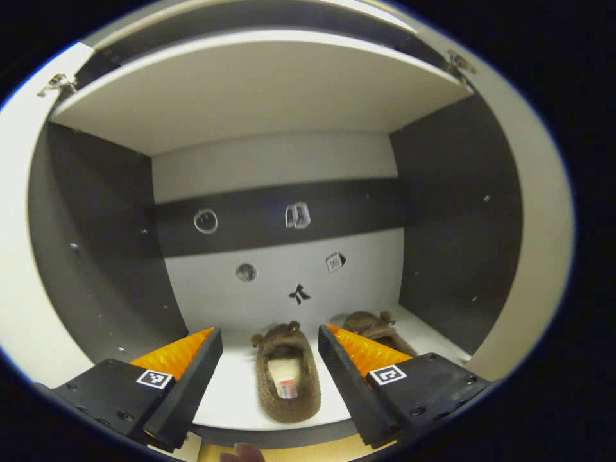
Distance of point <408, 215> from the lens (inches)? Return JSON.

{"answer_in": 15.3}

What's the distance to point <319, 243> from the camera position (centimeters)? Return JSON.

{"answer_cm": 38.1}

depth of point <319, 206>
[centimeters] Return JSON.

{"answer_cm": 37.2}

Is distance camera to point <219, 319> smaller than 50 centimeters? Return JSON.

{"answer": true}

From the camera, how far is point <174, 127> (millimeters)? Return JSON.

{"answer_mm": 216}

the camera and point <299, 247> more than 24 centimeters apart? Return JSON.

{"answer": true}

